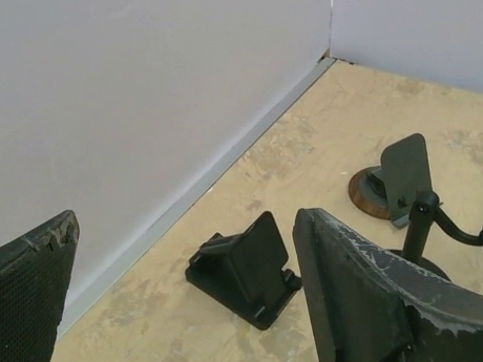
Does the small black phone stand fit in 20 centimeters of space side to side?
yes

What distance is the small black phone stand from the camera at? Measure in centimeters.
42.9 centimeters

